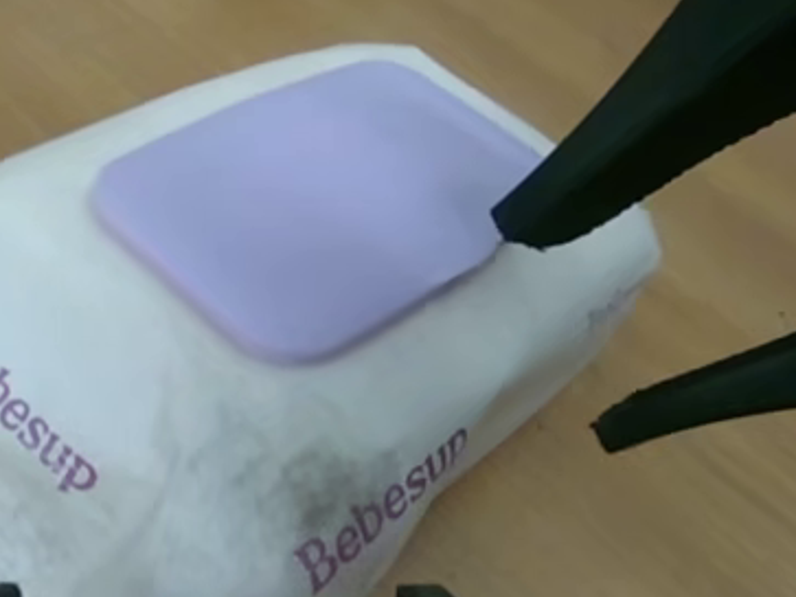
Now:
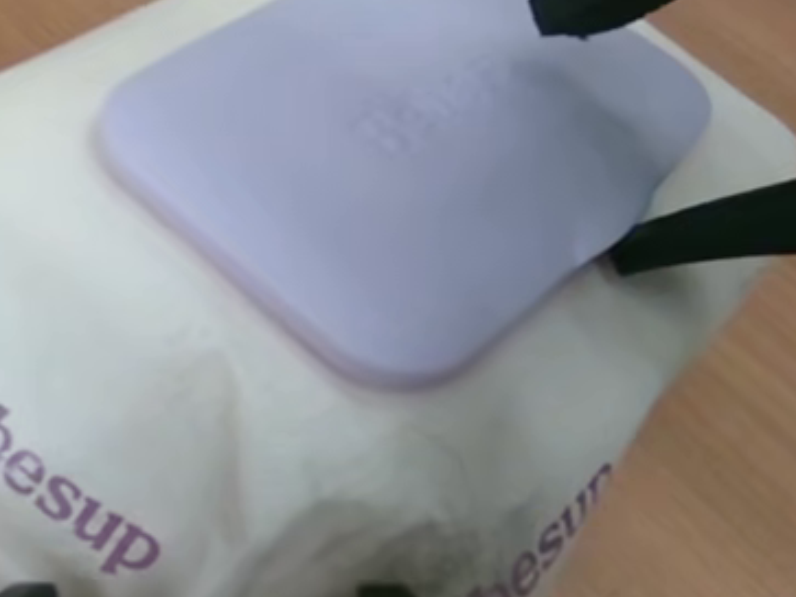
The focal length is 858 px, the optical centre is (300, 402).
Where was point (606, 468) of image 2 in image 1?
[462, 432]
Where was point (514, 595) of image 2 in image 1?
[385, 516]
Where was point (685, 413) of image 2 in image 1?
[577, 433]
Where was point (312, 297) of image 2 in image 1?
[231, 303]
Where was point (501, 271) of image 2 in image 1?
[371, 290]
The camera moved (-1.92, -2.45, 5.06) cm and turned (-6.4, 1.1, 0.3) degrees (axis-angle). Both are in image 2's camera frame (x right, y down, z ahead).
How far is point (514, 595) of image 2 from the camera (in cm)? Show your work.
Same point in image 1: (385, 516)
Lens distortion: small
Corrected for the turn = (385, 516) rotated by (6.4, -1.1, -0.3) degrees = (368, 419)
Parallax in y = 419 - 595 = -176 px
Pixels from centre = 419 - 402 = 17 px
Depth = (focal length × move down - pixels from centre × move ahead) / parallax = (858 × (-2.45) - 17 × 5.06) / (-176) = (-2102.1 - 86.02) / (-176) = -2188.12 / (-176) = 12.4 cm
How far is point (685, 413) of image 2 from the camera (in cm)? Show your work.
Same point in image 1: (577, 433)
Lens distortion: small
Corrected for the turn = (577, 433) rotated by (6.4, -1.1, -0.3) degrees = (559, 336)
Parallax in x = 559 - 685 = -126 px
Pixels from centre = 559 - 300 = 259 px
Depth = (focal length × move right - pixels from centre × move ahead) / parallax = (858 × (-1.92) - 259 × 5.06) / (-126) = (-1647.36 - 1310.54) / (-126) = -2957.9 / (-126) = 23.5 cm
